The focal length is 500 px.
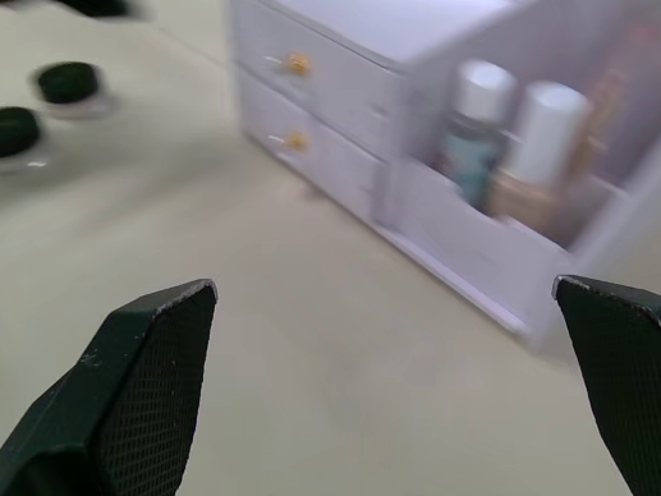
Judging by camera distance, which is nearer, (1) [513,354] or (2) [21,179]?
(1) [513,354]

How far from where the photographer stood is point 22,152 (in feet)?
1.19

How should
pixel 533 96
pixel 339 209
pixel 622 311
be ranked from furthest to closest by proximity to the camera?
pixel 339 209 > pixel 533 96 > pixel 622 311

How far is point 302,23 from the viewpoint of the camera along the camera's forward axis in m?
0.28

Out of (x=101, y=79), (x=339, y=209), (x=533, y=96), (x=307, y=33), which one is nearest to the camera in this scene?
(x=533, y=96)

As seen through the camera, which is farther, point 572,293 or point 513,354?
point 513,354

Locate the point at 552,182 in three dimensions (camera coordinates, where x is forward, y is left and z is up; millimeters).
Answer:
(248, -111, 33)

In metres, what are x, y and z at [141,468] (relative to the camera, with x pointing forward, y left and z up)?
(0.066, 0.025, -0.029)

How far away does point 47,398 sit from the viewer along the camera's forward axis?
0.06 m

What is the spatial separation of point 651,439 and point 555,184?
0.20 m

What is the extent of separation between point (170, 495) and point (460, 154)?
0.772ft

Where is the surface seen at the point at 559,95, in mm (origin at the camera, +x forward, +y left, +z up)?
(224, -103, 69)

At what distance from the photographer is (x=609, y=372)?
0.08 metres

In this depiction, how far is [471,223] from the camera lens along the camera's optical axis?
0.861 feet

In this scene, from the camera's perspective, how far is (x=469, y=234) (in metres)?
0.27

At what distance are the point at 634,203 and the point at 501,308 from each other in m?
0.09

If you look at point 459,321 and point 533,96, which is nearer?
point 533,96

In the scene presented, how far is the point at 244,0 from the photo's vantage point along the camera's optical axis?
31.5 cm

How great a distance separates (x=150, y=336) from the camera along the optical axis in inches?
2.75

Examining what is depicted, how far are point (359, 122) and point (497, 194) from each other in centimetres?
8.5

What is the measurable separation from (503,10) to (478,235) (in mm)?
129

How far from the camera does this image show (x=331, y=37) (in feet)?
0.89

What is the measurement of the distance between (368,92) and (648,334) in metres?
0.22
